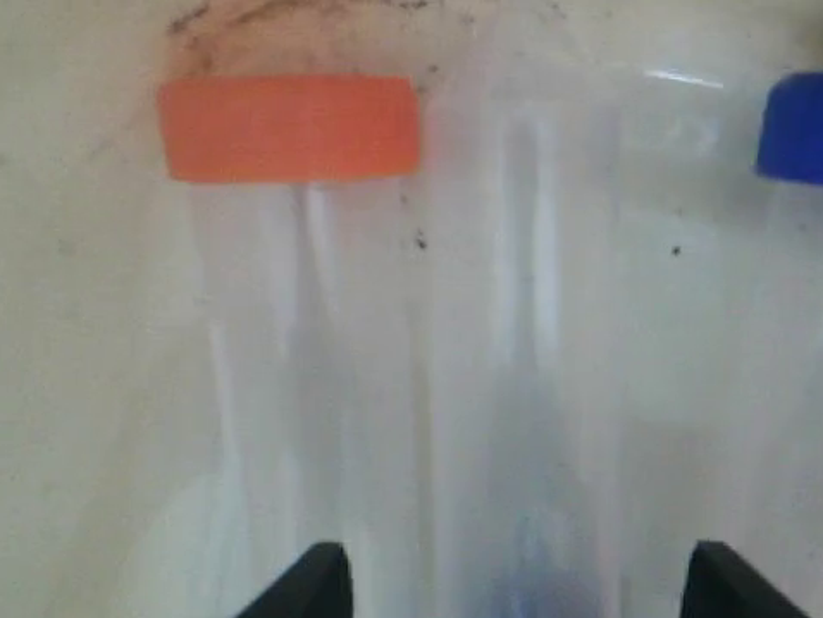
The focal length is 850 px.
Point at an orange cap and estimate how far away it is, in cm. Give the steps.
Pixel: (291, 128)
Edges: (162, 129), (419, 129)
Size in pixels = 419 - 162 = 257 px
True size ~ 3.4 cm
Distance from the camera = focal length * true size / size in pixels = 850 * 3.4 / 257 = 11.2 cm
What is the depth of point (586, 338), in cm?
13.6
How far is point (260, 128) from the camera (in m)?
0.109
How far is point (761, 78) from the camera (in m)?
0.123
